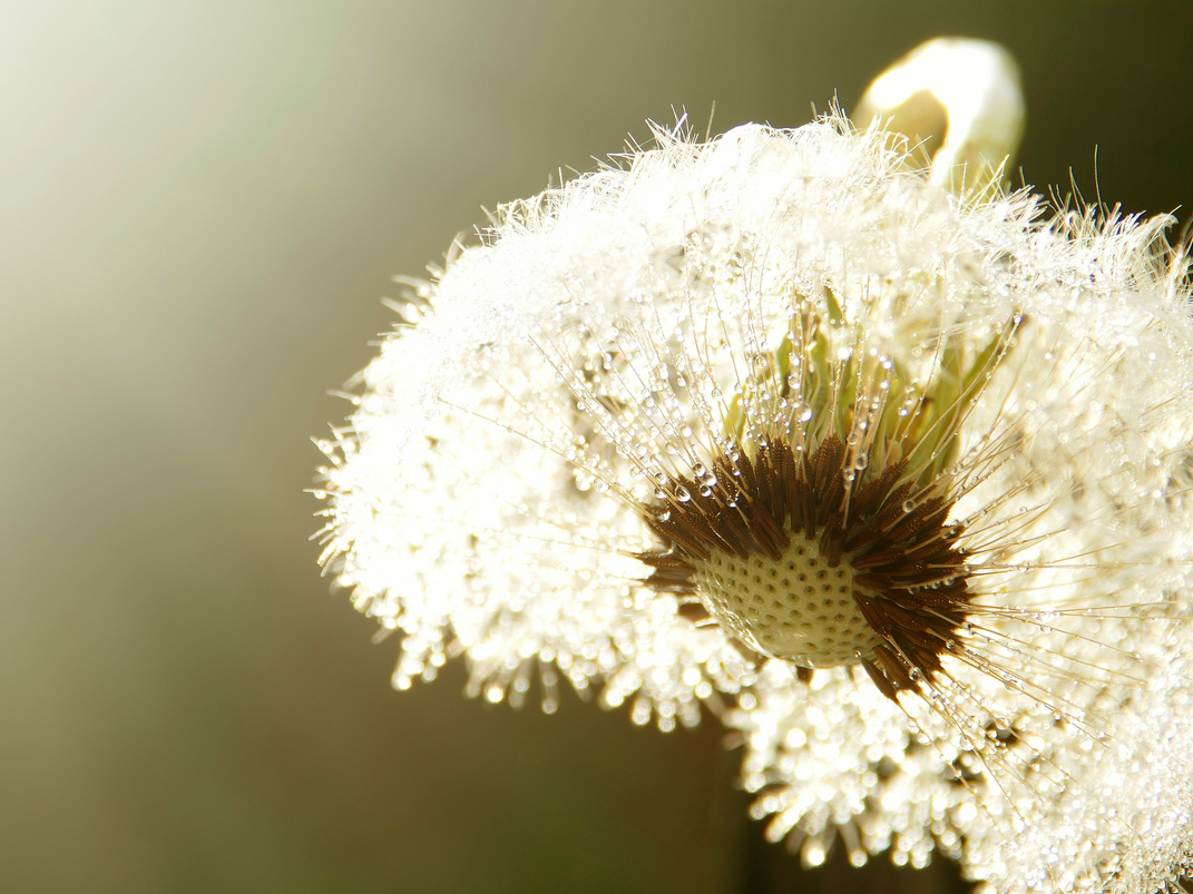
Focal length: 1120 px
- Tell me the distance from the camera to the brown center of seed head. Answer in mm. Tell me briefly.
- It's 44 mm away.
- depth of the dandelion seed
Answer in mm. Tell me briefly.
- Estimated at 43 mm.
- Can you tell how far the spot at [1113, 529] is from the camera (mm)? Tell me briefly.
- I'd estimate 43 mm.
